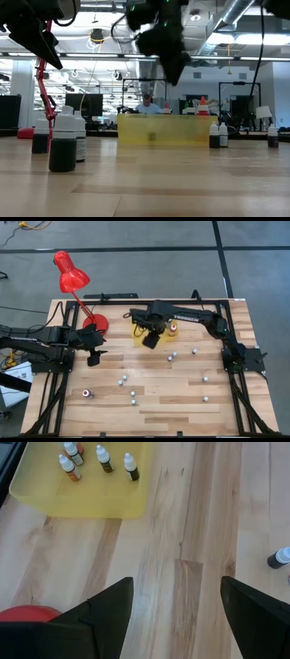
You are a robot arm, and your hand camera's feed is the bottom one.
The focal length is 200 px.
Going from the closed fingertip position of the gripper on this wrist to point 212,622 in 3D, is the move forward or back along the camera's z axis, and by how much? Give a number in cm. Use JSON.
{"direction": "forward", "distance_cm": 12.9}

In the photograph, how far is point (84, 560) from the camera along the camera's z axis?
0.298 m

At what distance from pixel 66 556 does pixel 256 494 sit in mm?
304

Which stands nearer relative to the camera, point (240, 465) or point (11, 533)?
point (240, 465)

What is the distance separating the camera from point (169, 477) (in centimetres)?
32.5

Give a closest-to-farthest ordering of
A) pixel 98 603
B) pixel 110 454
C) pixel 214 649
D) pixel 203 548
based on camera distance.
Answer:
pixel 98 603, pixel 214 649, pixel 203 548, pixel 110 454

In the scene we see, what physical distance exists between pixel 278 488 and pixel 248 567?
0.141 meters

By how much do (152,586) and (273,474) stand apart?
0.849 feet

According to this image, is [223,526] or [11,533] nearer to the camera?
[223,526]

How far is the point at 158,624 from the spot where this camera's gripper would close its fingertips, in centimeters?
15.9

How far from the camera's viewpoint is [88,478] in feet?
1.158

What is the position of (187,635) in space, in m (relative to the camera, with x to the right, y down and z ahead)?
(0.053, 0.105, 0.237)

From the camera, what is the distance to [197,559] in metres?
0.268

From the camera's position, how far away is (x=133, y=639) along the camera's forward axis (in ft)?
0.811

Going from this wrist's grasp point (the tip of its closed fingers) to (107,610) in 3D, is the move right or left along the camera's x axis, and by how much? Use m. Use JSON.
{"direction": "left", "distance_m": 0.032}

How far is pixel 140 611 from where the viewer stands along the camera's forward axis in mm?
258

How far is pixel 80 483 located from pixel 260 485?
0.299 m

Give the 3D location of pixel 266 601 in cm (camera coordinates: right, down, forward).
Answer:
(4.6, 1.9, 7.1)

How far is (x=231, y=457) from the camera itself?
1.043 feet

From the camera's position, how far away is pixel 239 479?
0.301 meters

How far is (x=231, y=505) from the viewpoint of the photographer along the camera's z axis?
0.287 metres

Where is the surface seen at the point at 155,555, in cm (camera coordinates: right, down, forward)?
(1.6, 0.7, 28.1)

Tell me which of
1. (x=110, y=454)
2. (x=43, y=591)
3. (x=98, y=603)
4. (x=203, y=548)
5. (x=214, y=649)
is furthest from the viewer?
(x=110, y=454)

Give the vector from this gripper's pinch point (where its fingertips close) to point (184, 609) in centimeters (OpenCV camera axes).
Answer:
(3.2, 5.6, 14.0)

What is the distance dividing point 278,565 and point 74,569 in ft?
0.917

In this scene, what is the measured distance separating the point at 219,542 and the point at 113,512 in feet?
0.528

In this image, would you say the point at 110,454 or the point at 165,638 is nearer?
the point at 165,638
